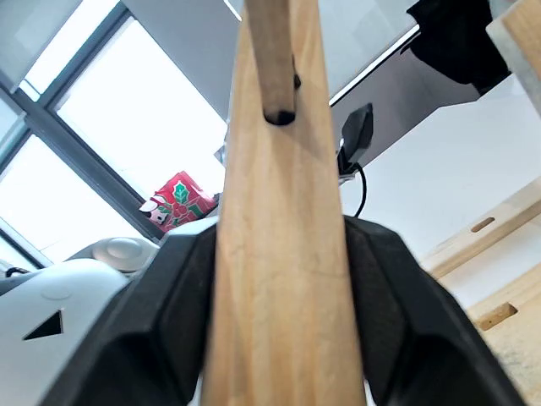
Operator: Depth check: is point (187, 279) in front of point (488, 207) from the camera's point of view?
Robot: Yes
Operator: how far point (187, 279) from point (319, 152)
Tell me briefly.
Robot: Around 59 mm, point to point.
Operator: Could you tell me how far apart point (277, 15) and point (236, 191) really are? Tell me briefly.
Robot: Just about 48 mm.
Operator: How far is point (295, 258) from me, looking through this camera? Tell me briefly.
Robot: About 75 mm from the camera.
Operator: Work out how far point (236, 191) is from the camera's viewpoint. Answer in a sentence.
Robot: The camera is 84 mm from point (236, 191).
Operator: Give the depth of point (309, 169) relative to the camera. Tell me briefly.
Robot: Somewhere near 87 mm.
